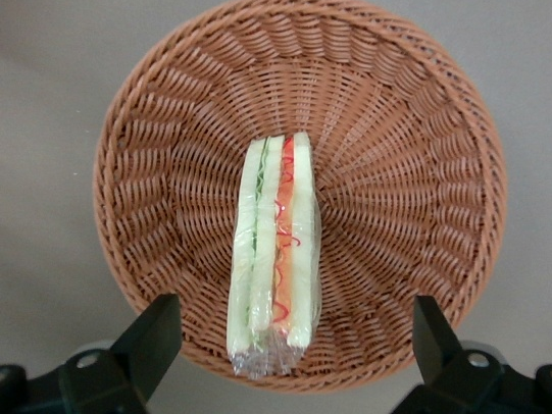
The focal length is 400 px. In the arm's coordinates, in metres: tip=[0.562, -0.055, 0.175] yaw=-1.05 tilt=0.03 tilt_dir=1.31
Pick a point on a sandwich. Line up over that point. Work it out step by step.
Sandwich: pixel (274, 250)
Going straight down, the gripper lands at: (312, 237)
Gap right in the picture ≈ -0.022 m
Gap up in the picture ≈ -0.005 m
Picture right, in the arm's axes = (cos(yaw), sin(yaw)) = (cos(-1.05), sin(-1.05)) = (0.498, -0.867)
Picture up, in the arm's axes = (-sin(yaw), cos(yaw)) = (0.867, 0.498)
Move = gap right · picture right + gap up · picture up = -0.022 · (0.498, -0.867) + (-0.005) · (0.867, 0.498) = (-0.015, 0.017) m
New position = tip + move = (0.562, -0.055) + (-0.015, 0.017) = (0.547, -0.038) m
Distance to move = √((-0.015)² + 0.017²) = 0.023 m
Lined up already (within 0.02 m)? 0.023 ≥ 0.02, so no
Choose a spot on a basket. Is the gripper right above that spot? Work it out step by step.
Basket: pixel (407, 179)
Going straight down, the gripper lands at: (312, 237)
Gap right in the picture ≈ 0.072 m
Gap up in the picture ≈ 0.025 m
Picture right, in the arm's axes = (cos(yaw), sin(yaw)) = (cos(-1.05), sin(-1.05)) = (0.498, -0.867)
Picture up, in the arm's axes = (-sin(yaw), cos(yaw)) = (0.867, 0.498)
Move = gap right · picture right + gap up · picture up = 0.072 · (0.498, -0.867) + 0.025 · (0.867, 0.498) = (0.058, -0.050) m
New position = tip + move = (0.562, -0.055) + (0.058, -0.050) = (0.620, -0.105) m
Distance to move = √(0.058² + (-0.050)²) = 0.077 m
Lined up (within 0.02 m)? 0.077 ≥ 0.02, so no
